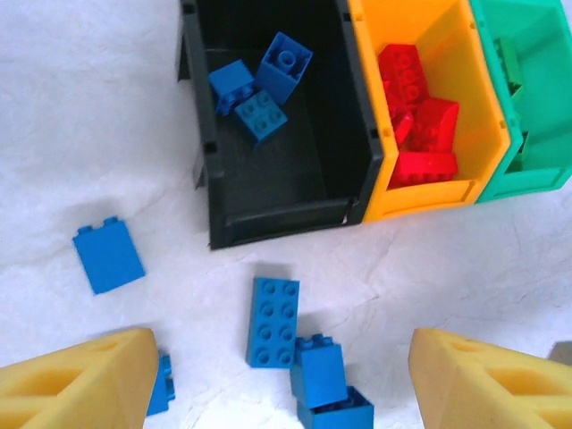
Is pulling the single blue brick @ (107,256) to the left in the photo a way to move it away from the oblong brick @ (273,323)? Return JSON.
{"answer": "yes"}

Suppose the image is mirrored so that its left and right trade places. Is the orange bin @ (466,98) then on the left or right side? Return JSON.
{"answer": "left"}

